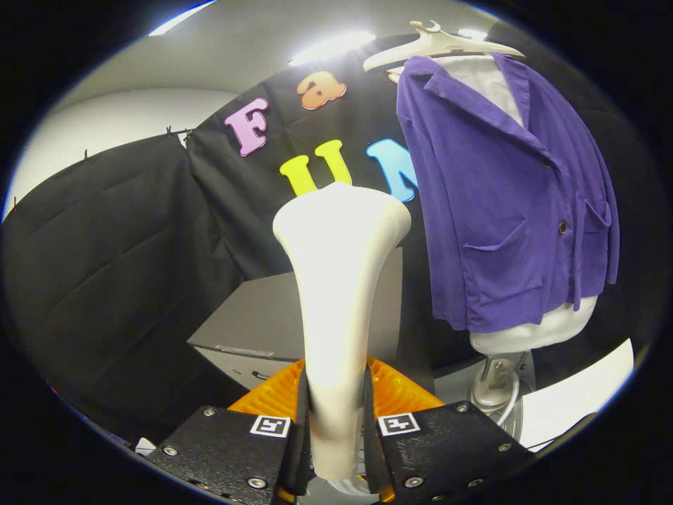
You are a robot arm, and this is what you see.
Q1. The cream-white garment steamer near <337, 280> — depth, in millimetres? Roughly is fine. Write numbers in words.
A1. One hundred thirteen millimetres

Q2. What is the depth value of the metal stand near <498, 382>, in millimetres? Roughly is fine. Write numbers in words.
A2. Seven hundred eight millimetres

Q3. Which would the camera see as farther away: the spot at pixel <312, 395> or the purple buttoned jacket near <502, 203>?
A3. The purple buttoned jacket near <502, 203>

